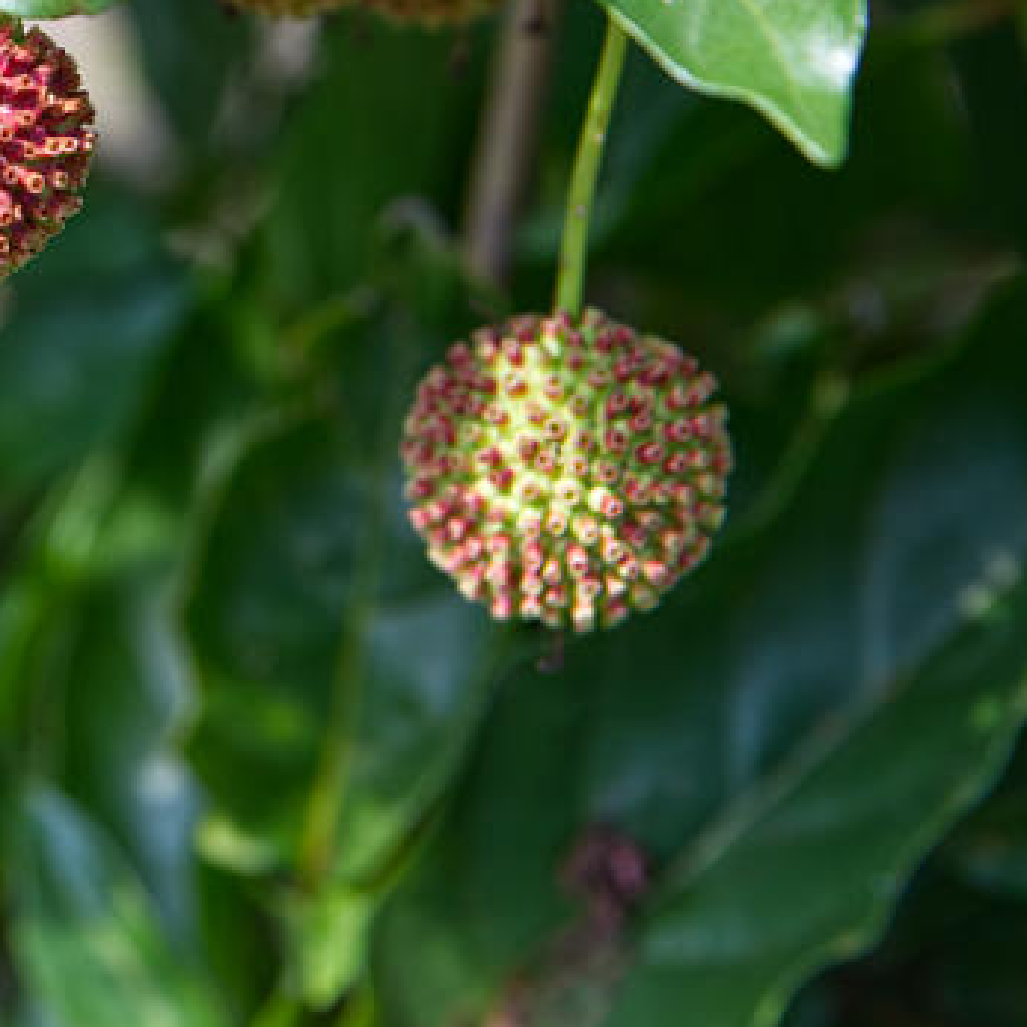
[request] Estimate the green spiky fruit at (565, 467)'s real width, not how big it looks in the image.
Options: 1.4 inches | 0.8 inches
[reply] 0.8 inches
